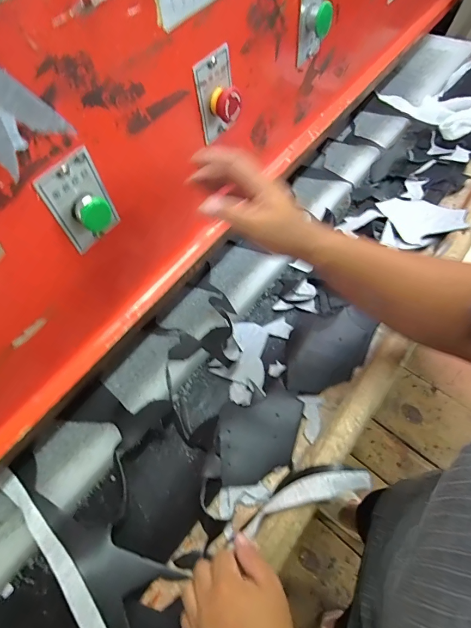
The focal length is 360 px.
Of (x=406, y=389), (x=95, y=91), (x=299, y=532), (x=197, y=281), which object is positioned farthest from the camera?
(x=406, y=389)

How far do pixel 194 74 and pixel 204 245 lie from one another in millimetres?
214

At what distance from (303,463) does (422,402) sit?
109.3 centimetres

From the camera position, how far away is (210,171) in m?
0.369

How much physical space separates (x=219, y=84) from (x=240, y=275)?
0.262 metres

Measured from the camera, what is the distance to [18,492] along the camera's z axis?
1.427 feet

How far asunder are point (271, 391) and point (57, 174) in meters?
0.354

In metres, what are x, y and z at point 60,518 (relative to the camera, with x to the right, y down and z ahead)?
(-0.205, 0.240, 0.418)

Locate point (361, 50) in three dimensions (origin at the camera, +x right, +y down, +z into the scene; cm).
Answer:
(33.0, -68.6, 97.6)

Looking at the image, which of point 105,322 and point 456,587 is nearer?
point 456,587

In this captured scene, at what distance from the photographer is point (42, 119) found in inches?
10.03

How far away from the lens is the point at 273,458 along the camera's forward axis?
0.450 metres

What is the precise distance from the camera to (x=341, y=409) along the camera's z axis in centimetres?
45.0

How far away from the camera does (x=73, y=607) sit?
36.0 cm

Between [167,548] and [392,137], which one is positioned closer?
[167,548]

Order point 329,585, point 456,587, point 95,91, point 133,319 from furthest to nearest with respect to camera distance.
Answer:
point 329,585
point 133,319
point 95,91
point 456,587

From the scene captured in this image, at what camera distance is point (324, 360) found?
554mm

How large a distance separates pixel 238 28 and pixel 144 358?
0.422m

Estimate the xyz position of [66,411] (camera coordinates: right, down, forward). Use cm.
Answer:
(-22.8, 13.2, 48.6)

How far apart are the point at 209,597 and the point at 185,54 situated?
0.526 metres

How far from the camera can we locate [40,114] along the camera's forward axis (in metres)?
0.252

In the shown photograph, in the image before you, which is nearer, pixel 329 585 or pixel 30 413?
pixel 30 413

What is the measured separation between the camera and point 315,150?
68.5cm
